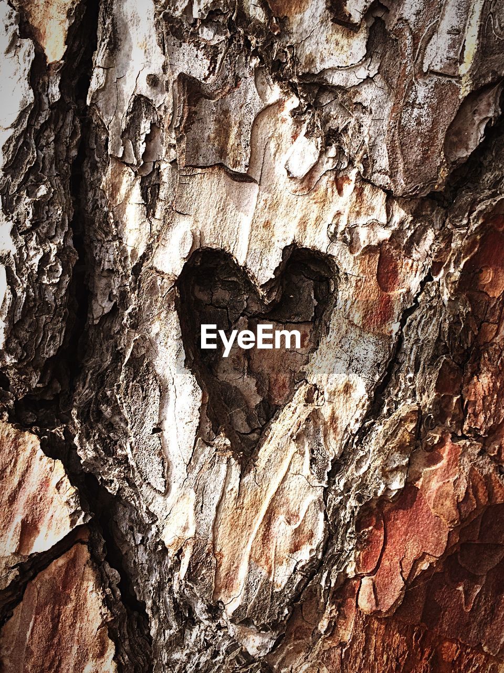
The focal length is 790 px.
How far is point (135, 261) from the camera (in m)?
0.380
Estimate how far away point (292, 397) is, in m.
0.380
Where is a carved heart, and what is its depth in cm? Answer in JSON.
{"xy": [245, 309], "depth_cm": 38.5}
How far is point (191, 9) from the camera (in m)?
0.367
